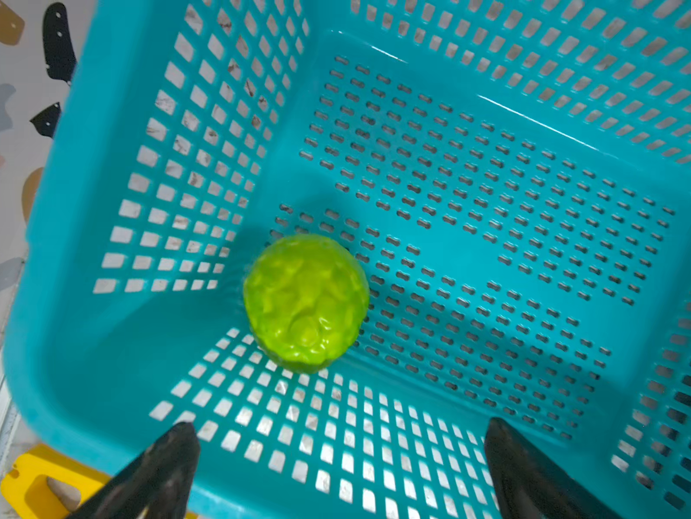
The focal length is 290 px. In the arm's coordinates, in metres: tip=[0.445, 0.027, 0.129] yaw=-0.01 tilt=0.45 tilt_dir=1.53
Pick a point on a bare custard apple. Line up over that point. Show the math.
Bare custard apple: at (306, 301)
Going straight down, the gripper lands at: (340, 344)
Gap right in the image ≈ -0.016 m
Gap up in the image ≈ 0.036 m
Image right, in the arm's axes = (cos(yaw), sin(yaw)) = (cos(-0.01), sin(-0.01)) = (1.000, -0.010)
Image up, in the arm's axes = (-sin(yaw), cos(yaw)) = (0.010, 1.000)
Move = gap right × image right + gap up × image up = -0.016 × (1.000, -0.010) + 0.036 × (0.010, 1.000) = (-0.016, 0.036) m
Target = tip + move = (0.445, 0.027) + (-0.016, 0.036) = (0.429, 0.063) m
Length of the move = √((-0.016)² + 0.036²) = 0.039 m
Lined up already (within 0.02 m)? 0.039 ≥ 0.02, so no
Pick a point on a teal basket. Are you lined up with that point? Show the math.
Teal basket: at (62, 215)
Going straight down, the gripper lands at: (340, 344)
Gap right in the image ≈ -0.095 m
Gap up in the image ≈ 0.068 m
Image right, in the arm's axes = (cos(yaw), sin(yaw)) = (cos(-0.01), sin(-0.01)) = (1.000, -0.010)
Image up, in the arm's axes = (-sin(yaw), cos(yaw)) = (0.010, 1.000)
Move = gap right × image right + gap up × image up = -0.095 × (1.000, -0.010) + 0.068 × (0.010, 1.000) = (-0.094, 0.069) m
Target = tip + move = (0.445, 0.027) + (-0.094, 0.069) = (0.351, 0.096) m
Length of the move = √((-0.094)² + 0.069²) = 0.117 m
Lined up (within 0.02 m)? 0.117 ≥ 0.02, so no
